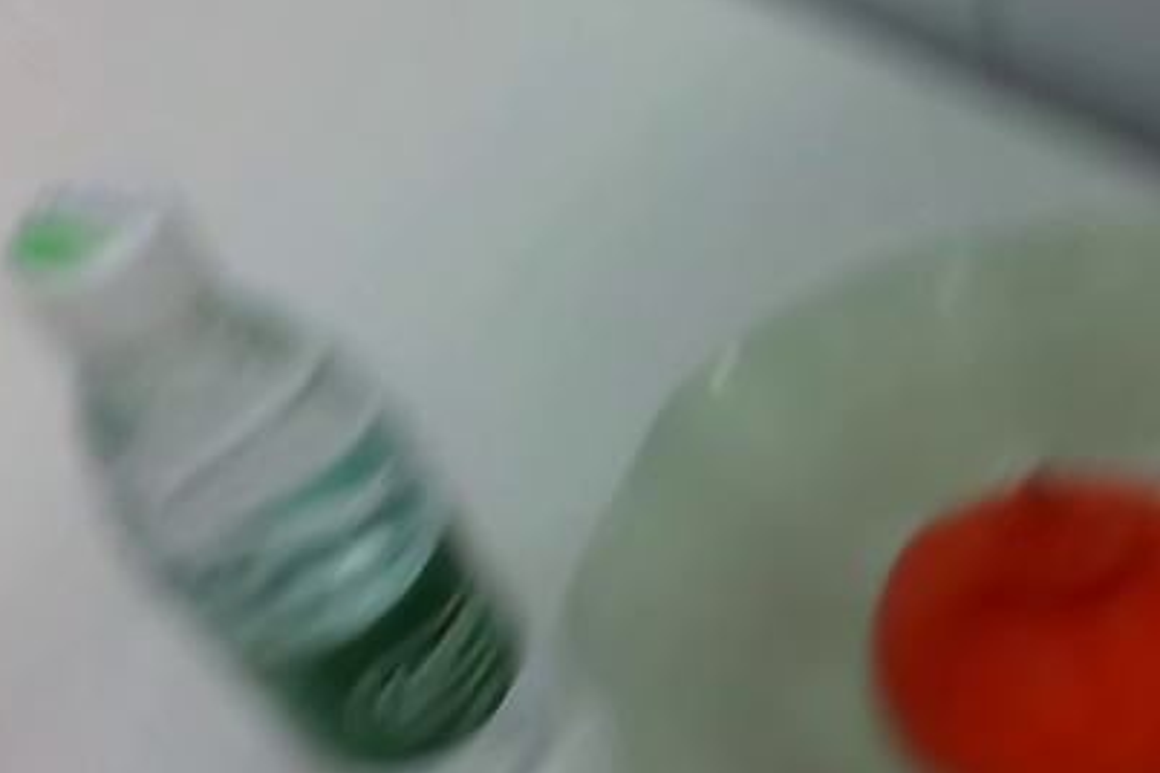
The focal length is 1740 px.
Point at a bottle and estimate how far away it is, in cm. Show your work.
Pixel: (278, 526)
Edges: (168, 594), (381, 395)
Size in the image = √((381 - 168)² + (594 - 395)²) = 291 px
Physical size ≈ 5.8 cm
Distance = focal length × physical size / size in the image = 1740 × 5.8 / 291 = 34.7 cm
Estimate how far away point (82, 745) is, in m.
0.46
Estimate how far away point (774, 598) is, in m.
0.43
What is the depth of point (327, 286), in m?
0.56
